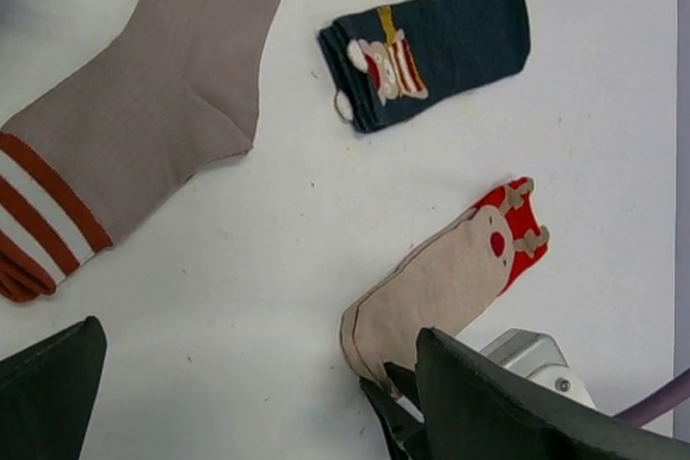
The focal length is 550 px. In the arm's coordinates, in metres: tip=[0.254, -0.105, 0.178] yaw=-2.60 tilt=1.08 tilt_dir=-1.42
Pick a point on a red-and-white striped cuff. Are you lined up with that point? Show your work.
Red-and-white striped cuff: pixel (3, 208)
Going straight down, the gripper lands at: (82, 322)
Error right in the image: about -0.042 m
Error up in the image: about 0.054 m
Image right, in the arm's axes = (cos(yaw), sin(yaw)) = (cos(-2.60), sin(-2.60)) = (-0.857, -0.516)
Image up, in the arm's axes = (-sin(yaw), cos(yaw)) = (0.516, -0.857)
Move = error right * image right + error up * image up = -0.042 * (-0.857, -0.516) + 0.054 * (0.516, -0.857) = (0.064, -0.025) m
Goal = tip + move = (0.254, -0.105) + (0.064, -0.025) = (0.318, -0.130) m
Distance to move = sqrt(0.064^2 + (-0.025)^2) = 0.069 m
Lined up (within 0.02 m)? 0.069 >= 0.02, so no
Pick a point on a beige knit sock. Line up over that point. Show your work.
Beige knit sock: pixel (464, 267)
Going straight down, the gripper lands at: (82, 322)
Error right in the image: about 0.297 m
Error up in the image: about 0.047 m
Image right, in the arm's axes = (cos(yaw), sin(yaw)) = (cos(-2.60), sin(-2.60)) = (-0.857, -0.516)
Image up, in the arm's axes = (-sin(yaw), cos(yaw)) = (0.516, -0.857)
Move = error right * image right + error up * image up = 0.297 * (-0.857, -0.516) + 0.047 * (0.516, -0.857) = (-0.230, -0.194) m
Goal = tip + move = (0.254, -0.105) + (-0.230, -0.194) = (0.024, -0.299) m
Distance to move = sqrt((-0.230)^2 + (-0.194)^2) = 0.301 m
Lined up already (within 0.02 m)? 0.301 >= 0.02, so no
